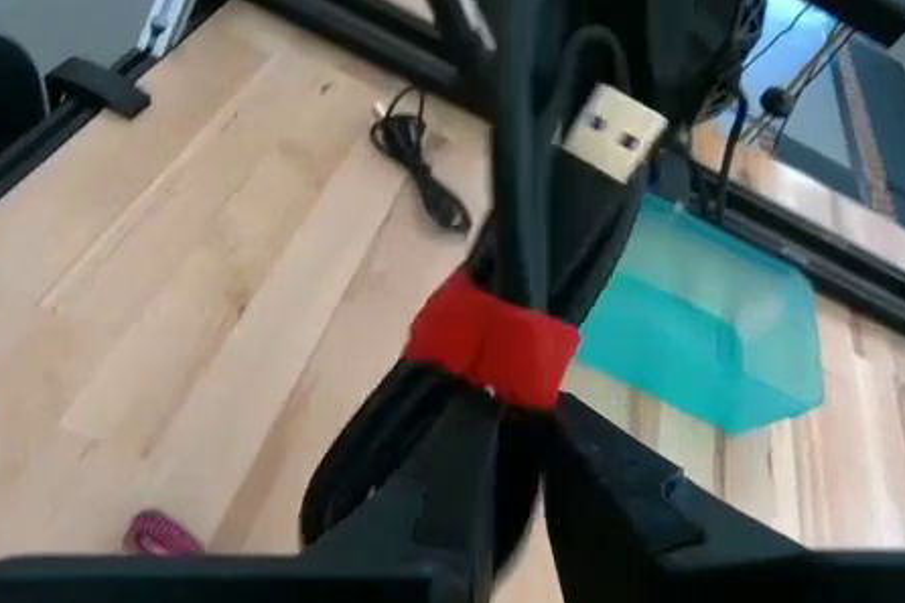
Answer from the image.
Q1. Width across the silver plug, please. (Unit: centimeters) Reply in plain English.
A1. From the image, the width of the silver plug is estimated at 1.2 cm.

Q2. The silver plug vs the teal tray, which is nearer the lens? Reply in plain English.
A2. In this photo, of the silver plug and the teal tray, the one closer to the camera is the silver plug.

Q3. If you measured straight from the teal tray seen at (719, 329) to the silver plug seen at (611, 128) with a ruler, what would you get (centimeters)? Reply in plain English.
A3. The Euclidean distance from the teal tray to the silver plug measures 46.8 cm.

